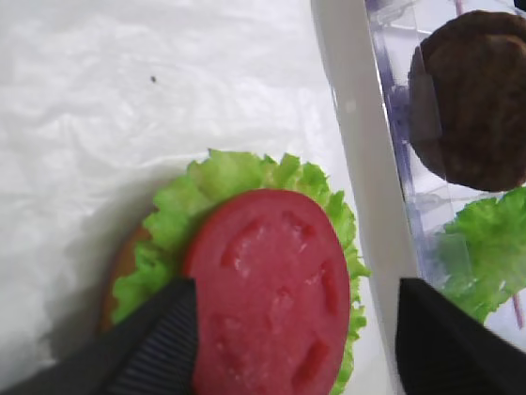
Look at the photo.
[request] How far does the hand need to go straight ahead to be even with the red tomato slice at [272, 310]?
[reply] 3.3 cm
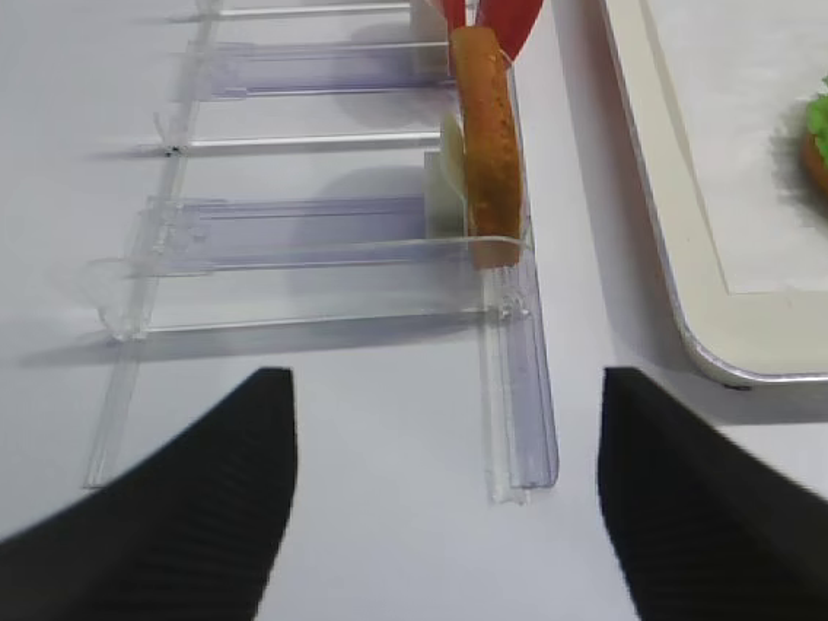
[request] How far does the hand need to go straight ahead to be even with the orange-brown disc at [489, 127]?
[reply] 14.8 cm
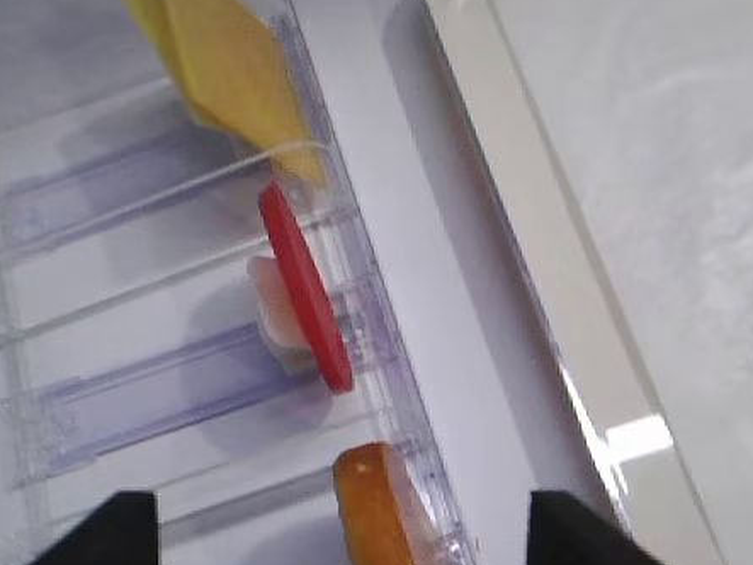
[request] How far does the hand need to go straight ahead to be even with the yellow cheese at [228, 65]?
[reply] 25.3 cm
